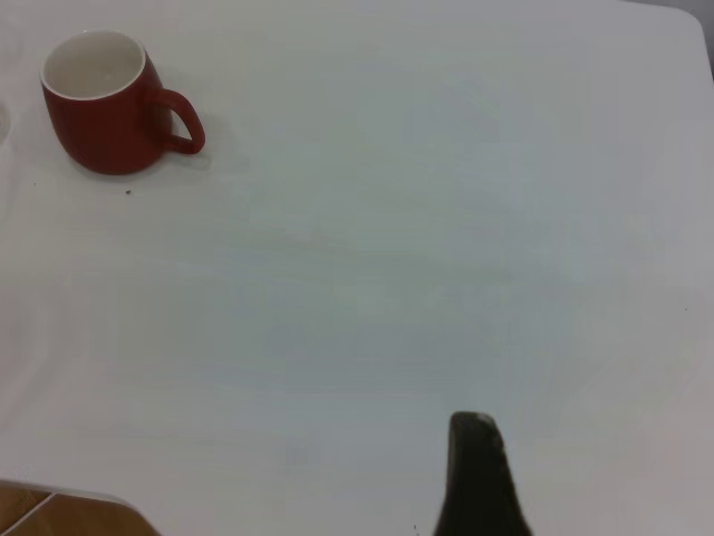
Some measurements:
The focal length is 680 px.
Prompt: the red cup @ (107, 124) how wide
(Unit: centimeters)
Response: approximately 8.9 cm

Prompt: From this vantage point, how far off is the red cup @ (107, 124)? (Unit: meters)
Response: approximately 0.526 m

